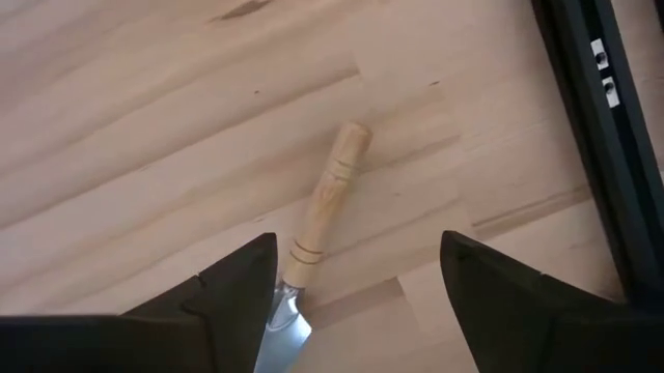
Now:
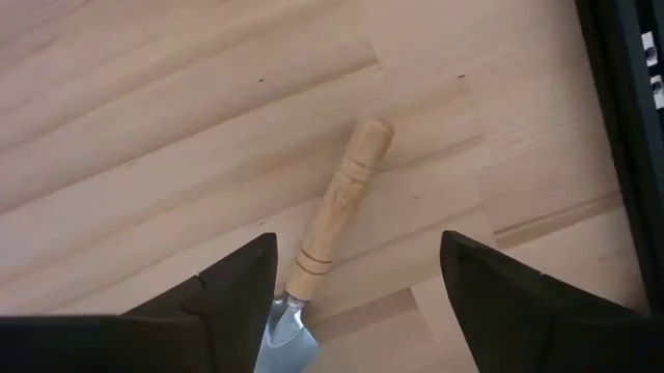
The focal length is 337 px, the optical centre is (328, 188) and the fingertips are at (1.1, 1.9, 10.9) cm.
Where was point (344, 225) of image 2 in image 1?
[331, 218]
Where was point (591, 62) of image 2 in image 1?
[554, 68]
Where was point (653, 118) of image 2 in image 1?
[608, 117]
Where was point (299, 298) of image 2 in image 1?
[293, 286]
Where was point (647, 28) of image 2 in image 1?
[596, 36]
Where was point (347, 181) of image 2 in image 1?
[331, 179]
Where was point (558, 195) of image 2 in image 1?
[530, 189]
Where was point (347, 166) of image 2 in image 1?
[331, 166]
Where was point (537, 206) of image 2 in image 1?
[512, 200]
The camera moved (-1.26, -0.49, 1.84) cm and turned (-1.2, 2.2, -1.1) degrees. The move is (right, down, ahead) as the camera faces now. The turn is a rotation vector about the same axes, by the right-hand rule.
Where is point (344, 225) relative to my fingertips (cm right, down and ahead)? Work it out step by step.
In image 1: (331, 218)
Lens distortion: small
With the camera's turn undone = (331, 218) rotated by (1.2, -2.2, 1.1) degrees = (318, 211)
Disparity in x = 318 - 344 = -26 px
Pixels from centre = 318 - 328 = -10 px
Depth = (focal length · move right - pixels from centre · move ahead) / disparity = (337 · (-1.26) - (-10) · 1.84) / (-26) = (-424.62 - (-18.4)) / (-26) = -406.22 / (-26) = 15.6 cm
Right of the camera = (x - centre x) · depth / focal length = (344 - 328) · 15.6 / 337 = 0.7 cm
Down from the camera = (y - centre y) · depth / focal length = (225 - 188) · 15.6 / 337 = 1.7 cm
Offset = (right, down, depth) - fingertips = (0.7, 1.7, 15.6) - (1.1, 1.9, 10.9) = (-0.4, -0.2, 4.7) cm
Between the fingers? no
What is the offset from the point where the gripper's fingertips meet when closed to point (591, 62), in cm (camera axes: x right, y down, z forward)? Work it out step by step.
In image 1: (554, 68)
Lens distortion: small
With the camera's turn undone = (554, 68) rotated by (1.2, -2.2, 1.1) degrees = (540, 67)
Disparity in x = 540 - 591 = -51 px
Pixels from centre = 540 - 328 = 212 px
Depth = (focal length · move right - pixels from centre · move ahead) / disparity = (337 · (-1.26) - 212 · 1.84) / (-51) = (-424.62 - 390.08) / (-51) = -814.7 / (-51) = 16.0 cm
Right of the camera ≈ 12.7 cm
Down from the camera ≈ -6.1 cm
Offset = (right, down, depth) - fingertips = (12.7, -6.1, 16.0) - (1.1, 1.9, 10.9) = (11.6, -8.0, 5.1) cm
Between the fingers? no
